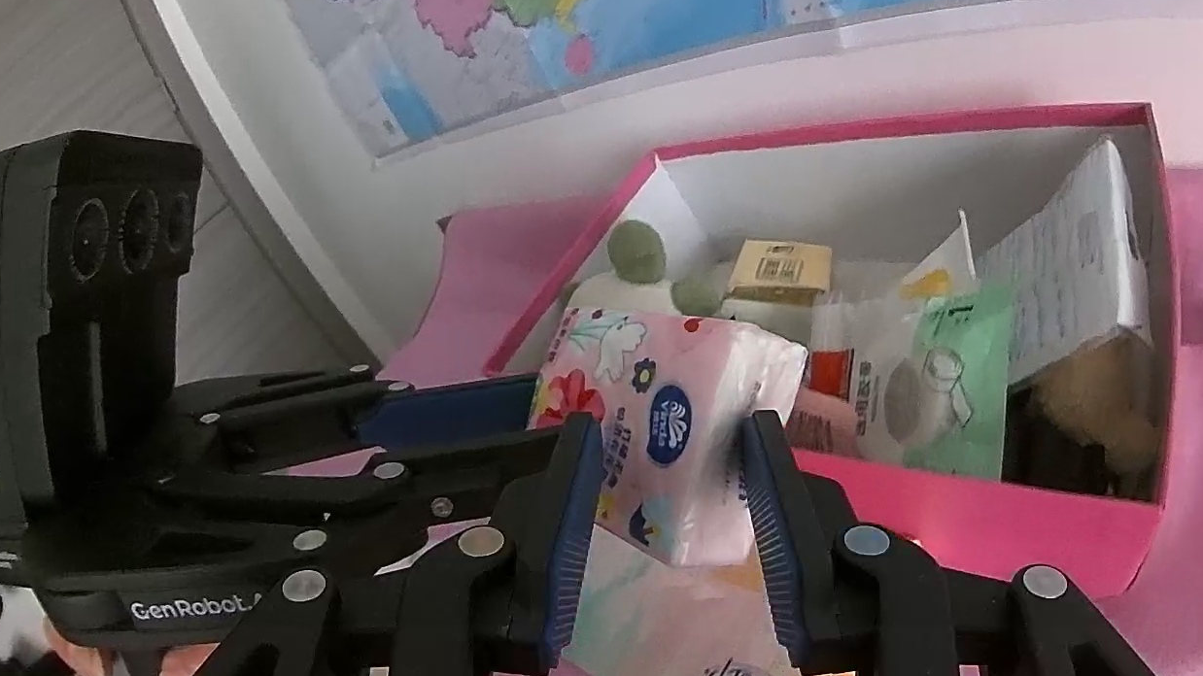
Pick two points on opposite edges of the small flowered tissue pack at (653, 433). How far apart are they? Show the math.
Physical span ≈ 5.0 cm
Edge pixels: (622, 537), (688, 318)
Apparent span = √((688 - 622)² + (537 - 318)²) = 229 px
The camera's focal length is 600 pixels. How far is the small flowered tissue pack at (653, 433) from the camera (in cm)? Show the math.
Distance = focal length · physical span / apparent span = 600 · 5.0 / 229 = 13.1 cm
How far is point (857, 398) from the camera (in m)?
0.199
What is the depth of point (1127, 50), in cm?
20.3
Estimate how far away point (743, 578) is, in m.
0.177
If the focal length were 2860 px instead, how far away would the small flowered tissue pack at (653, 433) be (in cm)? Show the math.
Distance = focal length · physical span / apparent span = 2860 · 5.0 / 229 = 62.4 cm
